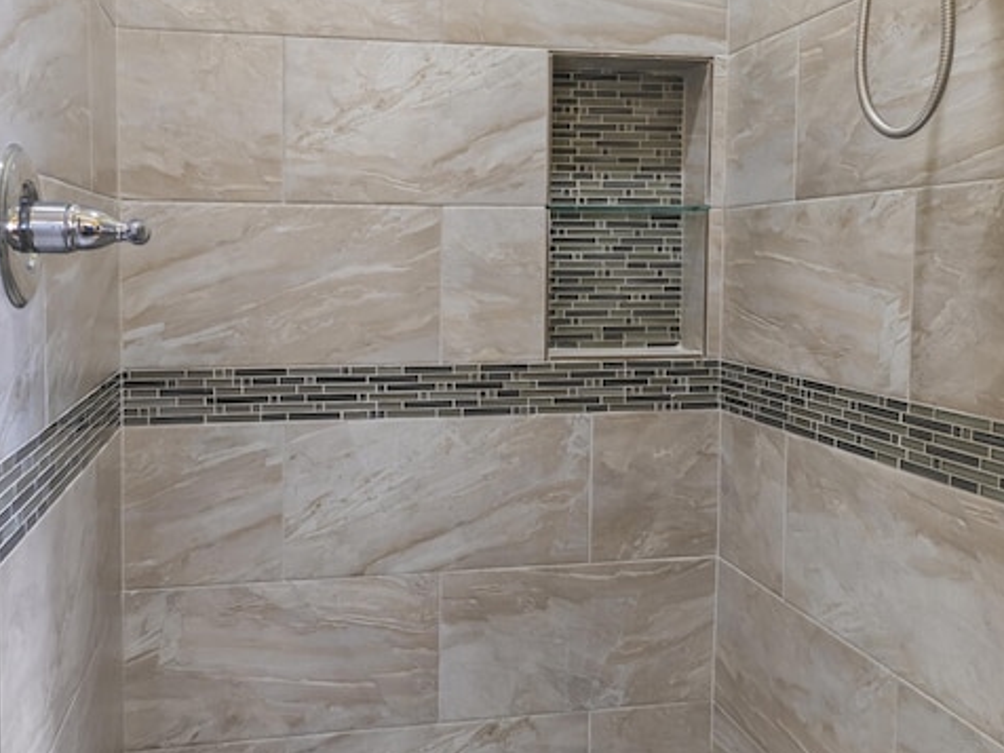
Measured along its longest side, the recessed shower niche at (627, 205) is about 49 cm.
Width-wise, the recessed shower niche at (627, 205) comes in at 27 cm.
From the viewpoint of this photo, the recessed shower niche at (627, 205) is 188 cm away.
